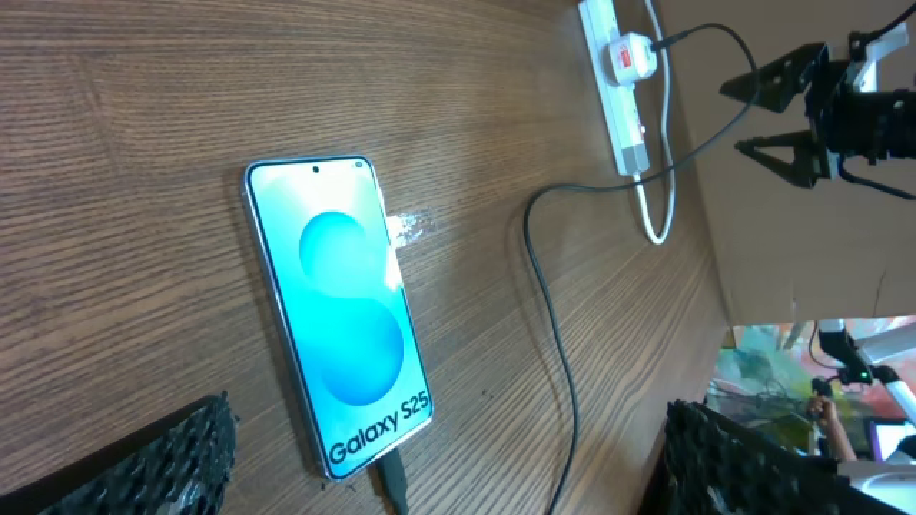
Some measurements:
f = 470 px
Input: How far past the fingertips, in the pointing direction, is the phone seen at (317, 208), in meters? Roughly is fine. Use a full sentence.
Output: In the pointing direction, the distance still to close between the jaws and the phone seen at (317, 208) is 0.13 meters.
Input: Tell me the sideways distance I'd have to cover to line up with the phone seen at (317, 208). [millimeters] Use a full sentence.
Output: The lateral offset of the phone seen at (317, 208) from the gripper fingertips is 65 millimeters left.
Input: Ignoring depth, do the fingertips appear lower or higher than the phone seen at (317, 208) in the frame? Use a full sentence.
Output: In the frame, the fingertips appear lower than the phone seen at (317, 208).
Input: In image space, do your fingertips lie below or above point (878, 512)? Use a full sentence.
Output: The fingertips appear above point (878, 512) in the 2D image.
